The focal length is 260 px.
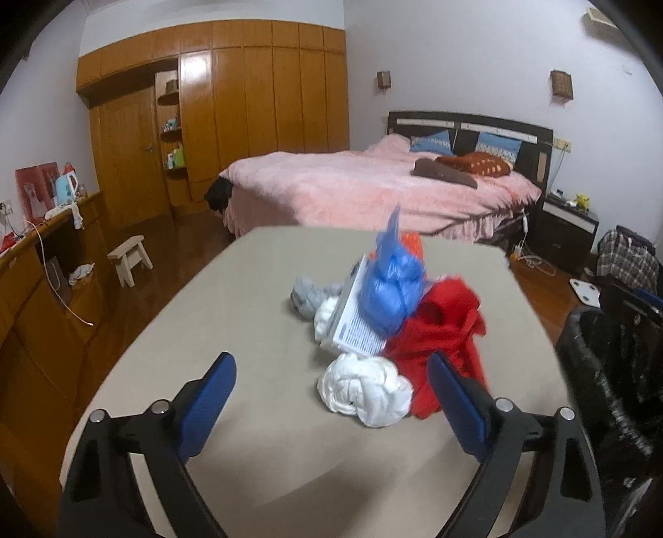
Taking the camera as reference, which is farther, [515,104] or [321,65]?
[321,65]

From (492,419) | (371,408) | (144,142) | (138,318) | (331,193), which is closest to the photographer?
(492,419)

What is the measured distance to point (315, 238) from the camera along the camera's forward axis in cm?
51.9

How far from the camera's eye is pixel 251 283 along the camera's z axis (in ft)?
1.27

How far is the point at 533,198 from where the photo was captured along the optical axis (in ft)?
4.44

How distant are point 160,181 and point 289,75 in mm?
2143

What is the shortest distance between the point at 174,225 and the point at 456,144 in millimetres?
2998

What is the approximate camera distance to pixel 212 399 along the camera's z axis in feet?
0.27

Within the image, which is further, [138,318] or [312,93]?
[312,93]

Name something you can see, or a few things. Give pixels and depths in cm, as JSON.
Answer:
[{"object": "white printed card", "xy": [354, 327], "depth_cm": 22.3}, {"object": "blue plastic bag", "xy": [391, 289], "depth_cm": 21.2}, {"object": "grey wad", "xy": [304, 296], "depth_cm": 29.1}, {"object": "red cloth", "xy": [443, 331], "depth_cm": 18.5}, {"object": "beige table", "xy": [232, 323], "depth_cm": 30.9}, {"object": "white crumpled wad", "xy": [364, 389], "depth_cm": 18.3}]

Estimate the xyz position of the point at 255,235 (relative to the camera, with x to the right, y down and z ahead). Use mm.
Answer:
(-173, -105, 552)

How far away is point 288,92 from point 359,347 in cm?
341.1

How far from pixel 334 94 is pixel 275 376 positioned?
3751 millimetres

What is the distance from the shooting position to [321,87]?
2.69 m

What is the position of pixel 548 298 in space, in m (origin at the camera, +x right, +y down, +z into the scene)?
(1.240, 0.094, 1.057)

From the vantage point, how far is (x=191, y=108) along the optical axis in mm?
2014

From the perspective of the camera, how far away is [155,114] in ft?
6.76

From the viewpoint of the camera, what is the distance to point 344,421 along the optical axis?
7.72 inches
